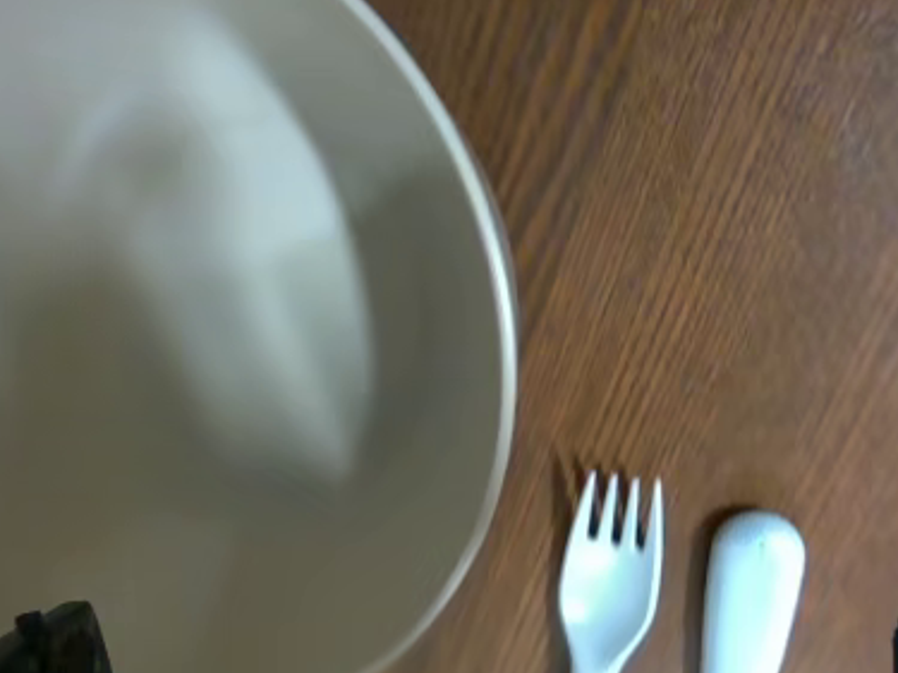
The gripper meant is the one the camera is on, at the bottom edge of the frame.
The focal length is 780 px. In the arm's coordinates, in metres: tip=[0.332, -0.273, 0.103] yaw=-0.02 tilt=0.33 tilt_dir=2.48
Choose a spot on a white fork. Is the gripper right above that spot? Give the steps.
White fork: at (609, 587)
Going straight down, the gripper lands at: (596, 405)
Offset right in the picture ≈ 0.006 m
Offset up in the picture ≈ -0.048 m
Picture right, in the arm's axes = (cos(yaw), sin(yaw)) = (cos(-0.02), sin(-0.02)) = (1.000, -0.020)
Picture up, in the arm's axes = (-sin(yaw), cos(yaw)) = (0.020, 1.000)
Move = offset right · picture right + offset up · picture up = 0.006 · (1.000, -0.020) + (-0.048) · (0.020, 1.000) = (0.005, -0.048) m
Target = tip + move = (0.332, -0.273) + (0.005, -0.048) = (0.337, -0.321) m
Length of the move = √(0.005² + (-0.048)²) = 0.048 m
Lined up (within 0.02 m)? 0.048 ≥ 0.02, so no
